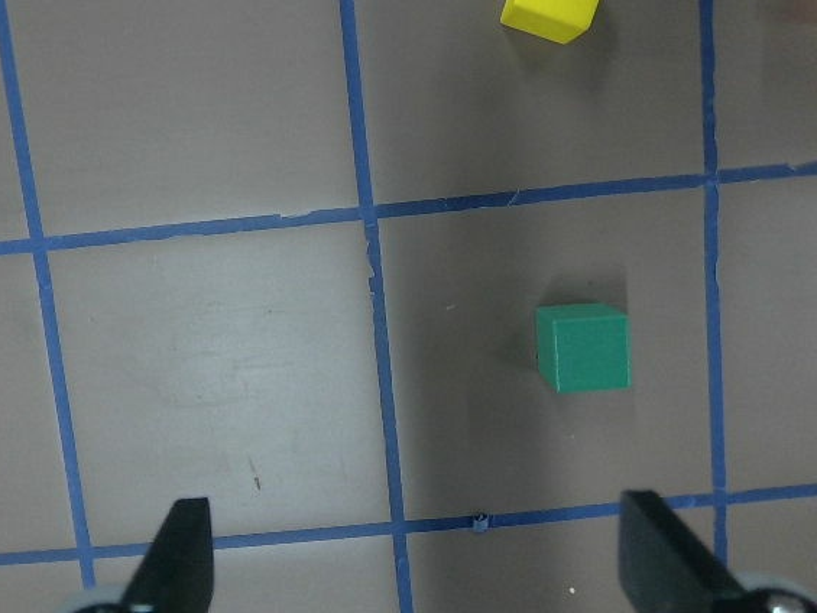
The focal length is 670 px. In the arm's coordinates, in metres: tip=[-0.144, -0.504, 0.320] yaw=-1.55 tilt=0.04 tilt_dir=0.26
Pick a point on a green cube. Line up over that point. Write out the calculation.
Green cube: at (583, 339)
Spot straight below the gripper: (382, 312)
Gap right in the picture ≈ 0.129 m
Gap up in the picture ≈ -0.013 m
Picture right, in the arm's axes = (cos(yaw), sin(yaw)) = (cos(-1.55), sin(-1.55)) = (0.021, -1.000)
Picture up, in the arm's axes = (-sin(yaw), cos(yaw)) = (1.000, 0.021)
Move = gap right × picture right + gap up × picture up = 0.129 × (0.021, -1.000) + (-0.013) × (1.000, 0.021) = (-0.010, -0.129) m
Target = tip + move = (-0.144, -0.504) + (-0.010, -0.129) = (-0.154, -0.633) m
Distance to move = √((-0.010)² + (-0.129)²) = 0.129 m
Lined up before moving (within 0.02 m)? 0.129 ≥ 0.02, so no
